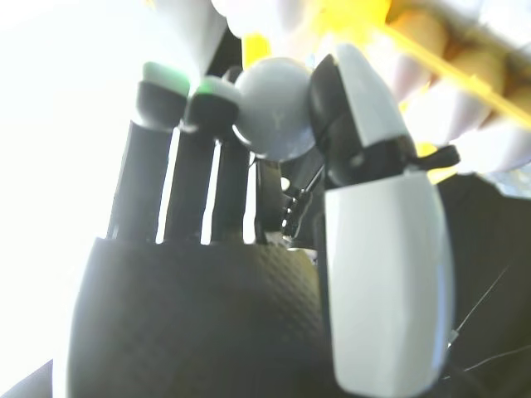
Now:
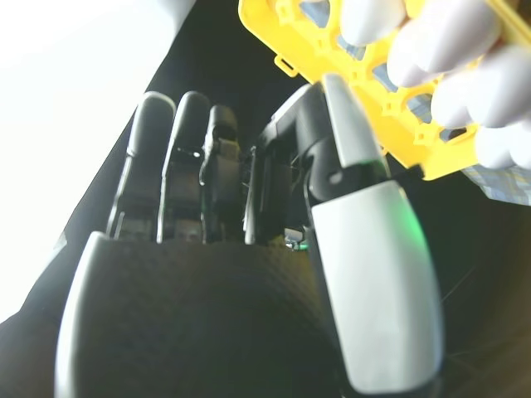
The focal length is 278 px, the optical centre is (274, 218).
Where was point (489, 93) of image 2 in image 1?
[436, 115]
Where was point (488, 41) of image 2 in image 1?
[424, 76]
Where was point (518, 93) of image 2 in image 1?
[457, 113]
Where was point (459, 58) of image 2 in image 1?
[404, 92]
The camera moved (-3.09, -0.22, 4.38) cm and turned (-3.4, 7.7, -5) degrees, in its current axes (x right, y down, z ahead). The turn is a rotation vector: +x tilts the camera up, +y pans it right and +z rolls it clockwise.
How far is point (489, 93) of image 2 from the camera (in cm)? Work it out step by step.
In image 1: (436, 115)
Lens distortion: too large to triangulate
Depth ≈ 15.1 cm
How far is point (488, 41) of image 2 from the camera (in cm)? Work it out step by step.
In image 1: (424, 76)
Lens distortion: too large to triangulate
Depth ≈ 13.9 cm
